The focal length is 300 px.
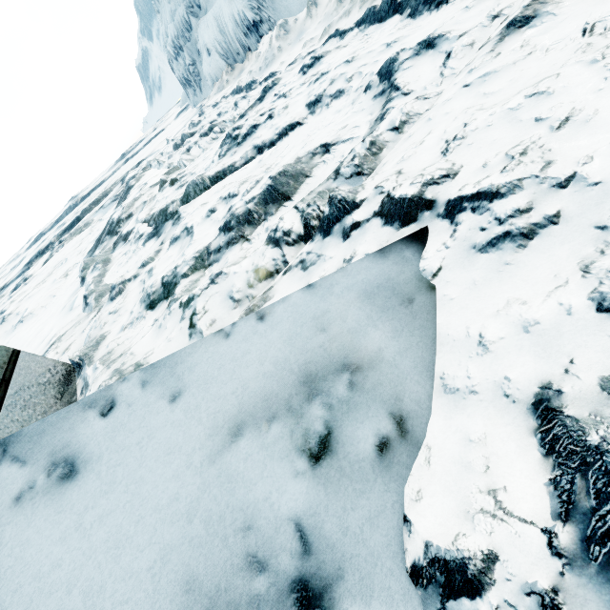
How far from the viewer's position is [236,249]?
132 inches

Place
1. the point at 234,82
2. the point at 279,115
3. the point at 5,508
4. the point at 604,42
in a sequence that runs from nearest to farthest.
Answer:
1. the point at 5,508
2. the point at 604,42
3. the point at 279,115
4. the point at 234,82

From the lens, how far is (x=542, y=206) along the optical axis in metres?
1.48

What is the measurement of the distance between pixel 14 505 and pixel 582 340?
2.36 metres

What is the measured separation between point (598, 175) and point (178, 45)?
2163 centimetres

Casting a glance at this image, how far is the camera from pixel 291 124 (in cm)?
494

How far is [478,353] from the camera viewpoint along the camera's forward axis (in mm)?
1272

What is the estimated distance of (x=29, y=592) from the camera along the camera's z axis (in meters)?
1.11

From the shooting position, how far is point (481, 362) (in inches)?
49.1

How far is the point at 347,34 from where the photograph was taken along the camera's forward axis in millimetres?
6723

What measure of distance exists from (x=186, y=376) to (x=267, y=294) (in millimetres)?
994

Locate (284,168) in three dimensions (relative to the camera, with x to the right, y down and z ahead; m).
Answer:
(-0.24, -1.59, 3.55)

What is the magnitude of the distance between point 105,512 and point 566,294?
2.03m

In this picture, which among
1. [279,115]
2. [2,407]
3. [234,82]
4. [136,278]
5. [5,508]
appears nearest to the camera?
[5,508]

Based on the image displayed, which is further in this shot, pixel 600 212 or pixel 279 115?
pixel 279 115

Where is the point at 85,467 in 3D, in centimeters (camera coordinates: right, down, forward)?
(-97, 72, 135)

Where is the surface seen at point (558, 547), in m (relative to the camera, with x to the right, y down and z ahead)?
(0.72, 0.69, 0.87)

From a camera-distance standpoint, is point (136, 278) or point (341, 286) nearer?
point (341, 286)

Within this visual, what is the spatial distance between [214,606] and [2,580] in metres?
0.88

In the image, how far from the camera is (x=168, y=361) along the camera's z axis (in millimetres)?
1618

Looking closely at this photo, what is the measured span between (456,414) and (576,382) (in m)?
0.40

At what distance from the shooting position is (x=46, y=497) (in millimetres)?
1297

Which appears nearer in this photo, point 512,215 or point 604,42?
point 512,215
